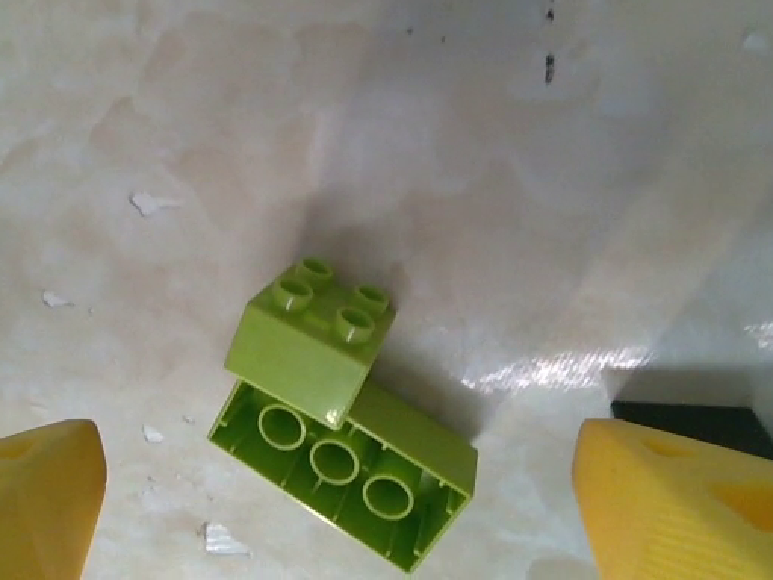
Query: What advance is still needed to bring the fingertips level with the lime bricks located at <345, 445>, in centimetres? Roughly is fine. Format: JSON
Result: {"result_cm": 4}
